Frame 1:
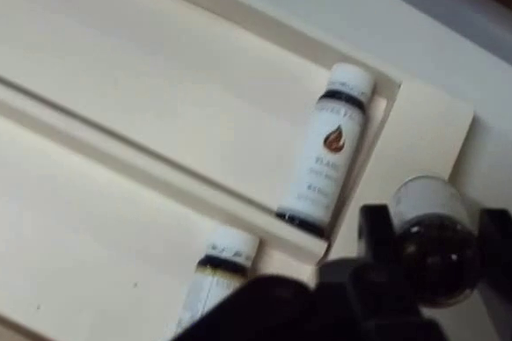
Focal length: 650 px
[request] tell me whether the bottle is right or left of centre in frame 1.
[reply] right
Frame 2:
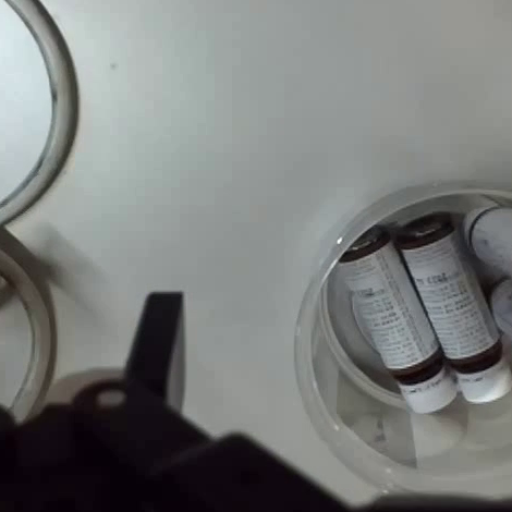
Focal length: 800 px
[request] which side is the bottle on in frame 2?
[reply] right
